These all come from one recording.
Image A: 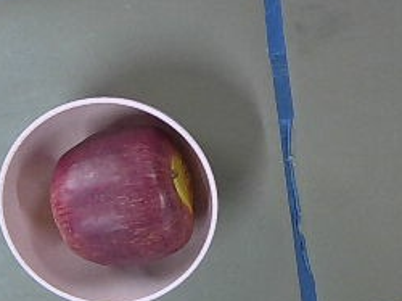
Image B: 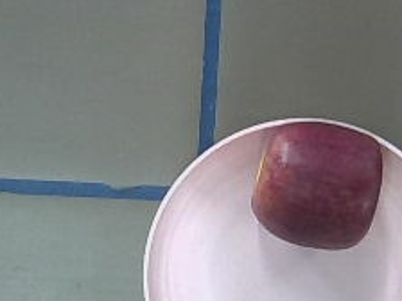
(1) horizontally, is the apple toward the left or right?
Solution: right
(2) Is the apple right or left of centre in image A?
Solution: left
